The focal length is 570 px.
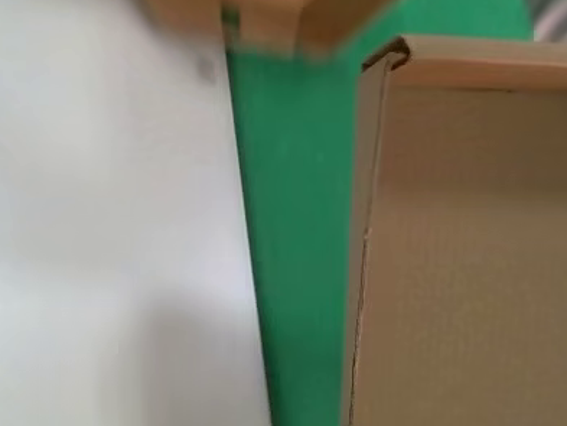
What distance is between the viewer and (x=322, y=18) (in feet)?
1.659

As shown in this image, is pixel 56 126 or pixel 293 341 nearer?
pixel 56 126

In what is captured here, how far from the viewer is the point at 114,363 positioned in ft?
1.025

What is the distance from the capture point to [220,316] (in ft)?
1.199

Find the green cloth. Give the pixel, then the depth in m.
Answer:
(296, 224), 0.433 m

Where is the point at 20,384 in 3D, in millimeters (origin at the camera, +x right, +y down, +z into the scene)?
(-130, 85, 280)

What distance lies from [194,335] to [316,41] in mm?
292

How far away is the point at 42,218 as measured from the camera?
312 millimetres

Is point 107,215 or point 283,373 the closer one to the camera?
point 107,215

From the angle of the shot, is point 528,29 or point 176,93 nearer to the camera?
point 176,93

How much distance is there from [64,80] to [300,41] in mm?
220

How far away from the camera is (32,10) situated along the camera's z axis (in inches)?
13.66

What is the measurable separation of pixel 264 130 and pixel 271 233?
82 millimetres

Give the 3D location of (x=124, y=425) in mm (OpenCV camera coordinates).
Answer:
(-87, 116, 306)

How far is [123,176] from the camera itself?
35.2cm

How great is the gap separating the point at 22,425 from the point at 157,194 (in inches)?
6.06

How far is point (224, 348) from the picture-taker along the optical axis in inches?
14.18

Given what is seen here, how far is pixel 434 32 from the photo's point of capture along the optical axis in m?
0.670

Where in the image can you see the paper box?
(534, 298)
